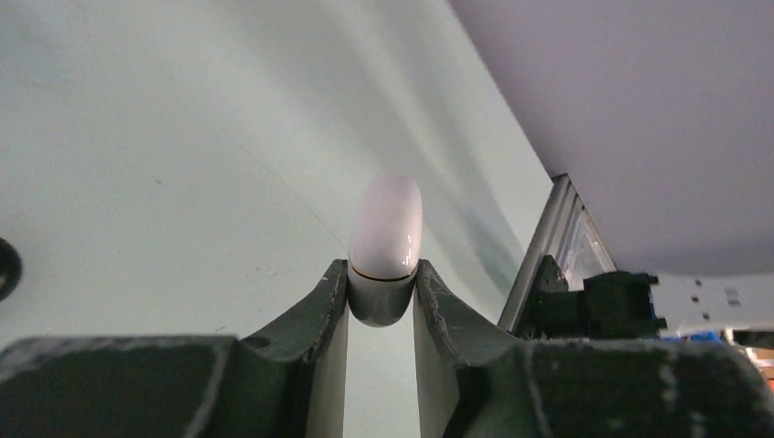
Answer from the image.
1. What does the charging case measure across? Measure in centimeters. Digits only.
2.3
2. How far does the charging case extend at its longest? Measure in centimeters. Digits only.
5.2
